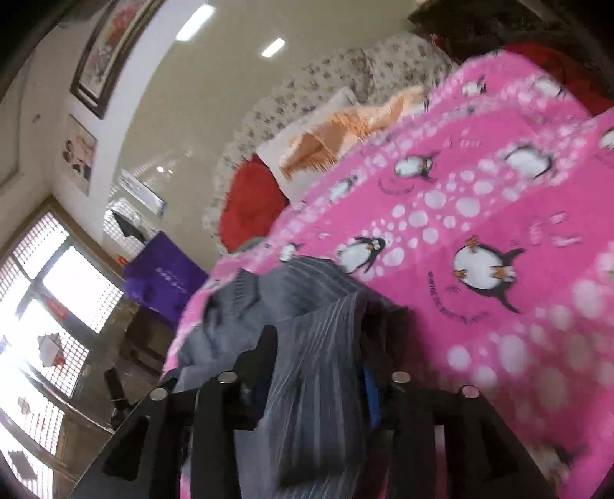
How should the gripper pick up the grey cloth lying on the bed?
Pinch a raised fold of the fabric gently and lift it slowly so it doesn't snag.

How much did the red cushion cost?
I can't tell its price from a photo.

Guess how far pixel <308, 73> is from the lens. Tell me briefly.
61.5 centimeters, roughly.

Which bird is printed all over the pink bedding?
Penguin

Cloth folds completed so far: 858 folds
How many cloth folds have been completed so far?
858 folds

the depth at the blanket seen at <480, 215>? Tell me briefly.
Its depth is about 13.7 centimeters.

